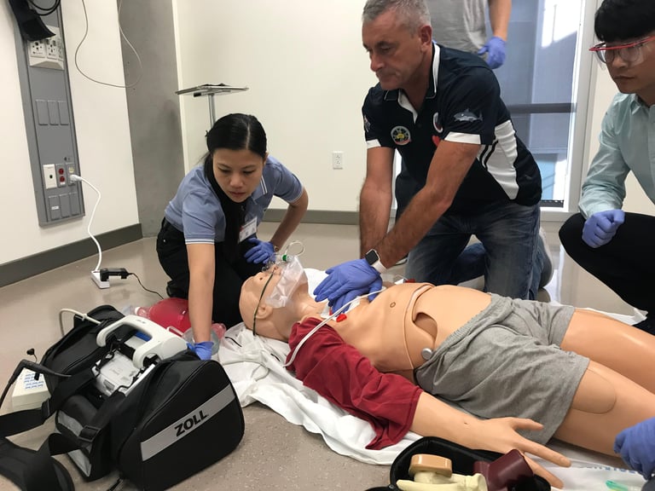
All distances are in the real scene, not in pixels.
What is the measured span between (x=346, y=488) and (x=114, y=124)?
111 inches

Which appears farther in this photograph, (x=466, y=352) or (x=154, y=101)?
(x=154, y=101)

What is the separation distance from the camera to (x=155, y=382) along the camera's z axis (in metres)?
1.05

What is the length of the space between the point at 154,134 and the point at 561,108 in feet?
9.40

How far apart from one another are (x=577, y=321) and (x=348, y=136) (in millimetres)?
2734

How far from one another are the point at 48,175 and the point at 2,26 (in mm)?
728

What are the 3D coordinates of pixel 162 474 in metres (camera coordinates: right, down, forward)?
(-0.34, 0.47, 1.04)

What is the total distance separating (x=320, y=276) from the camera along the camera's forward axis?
221 centimetres

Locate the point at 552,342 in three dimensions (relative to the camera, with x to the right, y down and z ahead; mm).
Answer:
(534, 230, 1203)

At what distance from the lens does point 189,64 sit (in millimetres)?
3883

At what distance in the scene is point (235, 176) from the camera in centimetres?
161

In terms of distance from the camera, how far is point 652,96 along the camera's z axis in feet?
4.58

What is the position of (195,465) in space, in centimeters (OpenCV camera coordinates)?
(-29, 48, 111)

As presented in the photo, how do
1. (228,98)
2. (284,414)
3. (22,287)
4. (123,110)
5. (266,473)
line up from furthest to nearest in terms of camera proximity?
(228,98) → (123,110) → (22,287) → (284,414) → (266,473)

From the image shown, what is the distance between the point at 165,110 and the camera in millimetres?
3596

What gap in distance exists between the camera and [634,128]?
1.52 metres

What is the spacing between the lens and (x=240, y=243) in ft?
6.61

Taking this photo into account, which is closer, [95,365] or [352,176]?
[95,365]

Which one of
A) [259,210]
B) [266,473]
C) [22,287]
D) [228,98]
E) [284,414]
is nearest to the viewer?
[266,473]

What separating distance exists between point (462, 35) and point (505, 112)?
21.1 inches

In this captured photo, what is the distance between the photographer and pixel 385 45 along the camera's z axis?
145cm

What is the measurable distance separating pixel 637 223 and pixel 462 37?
0.99 meters

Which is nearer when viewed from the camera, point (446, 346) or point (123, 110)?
point (446, 346)
